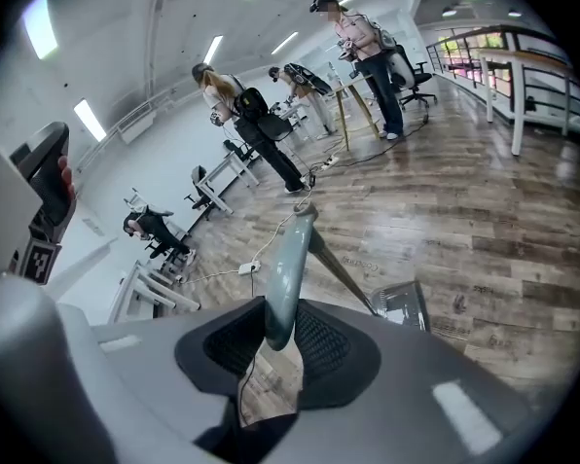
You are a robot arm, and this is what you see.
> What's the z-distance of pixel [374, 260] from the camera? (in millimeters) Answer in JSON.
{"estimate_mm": 714}
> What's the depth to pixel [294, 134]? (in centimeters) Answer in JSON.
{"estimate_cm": 399.4}
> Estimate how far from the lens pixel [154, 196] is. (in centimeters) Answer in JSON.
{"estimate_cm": 277.5}
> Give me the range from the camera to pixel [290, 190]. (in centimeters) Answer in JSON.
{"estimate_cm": 163.6}
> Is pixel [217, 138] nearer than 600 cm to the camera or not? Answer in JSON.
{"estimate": true}
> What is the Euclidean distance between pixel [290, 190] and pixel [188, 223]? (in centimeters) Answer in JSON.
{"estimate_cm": 329.1}
